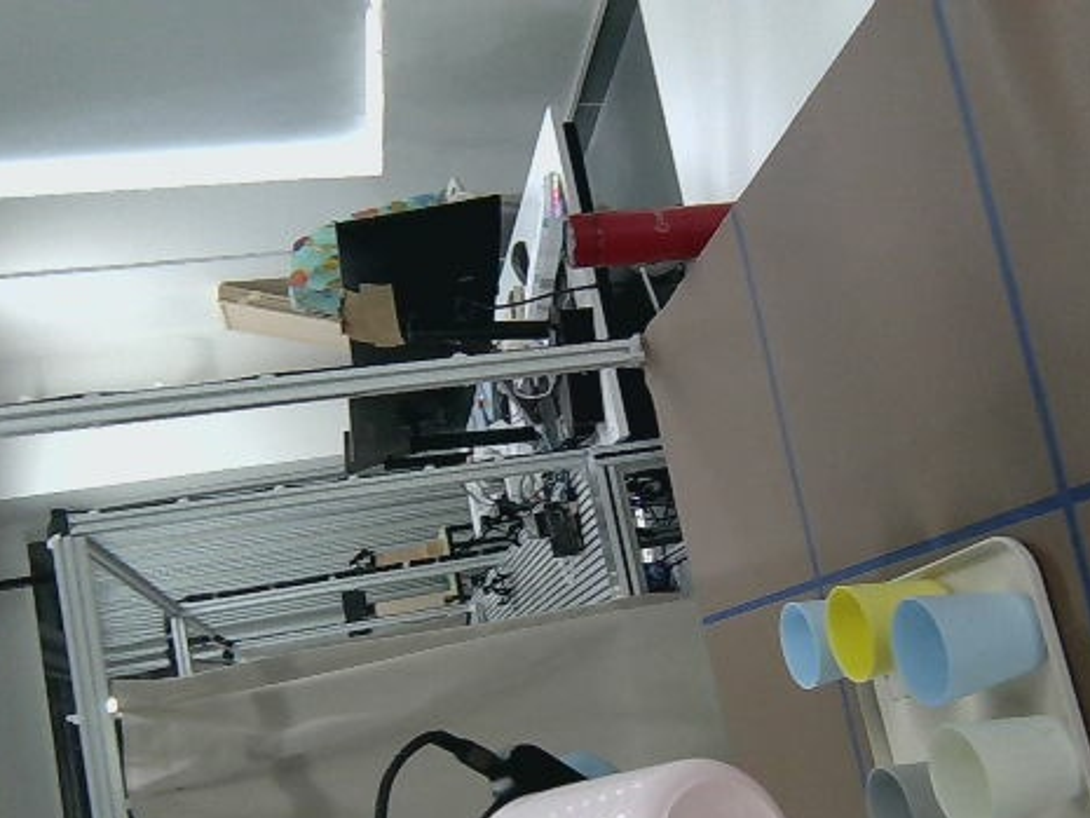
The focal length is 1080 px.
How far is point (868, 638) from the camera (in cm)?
86.5
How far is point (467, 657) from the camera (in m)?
1.81
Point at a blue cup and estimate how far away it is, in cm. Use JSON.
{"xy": [964, 643], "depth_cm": 76.7}
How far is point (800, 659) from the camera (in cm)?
102.6
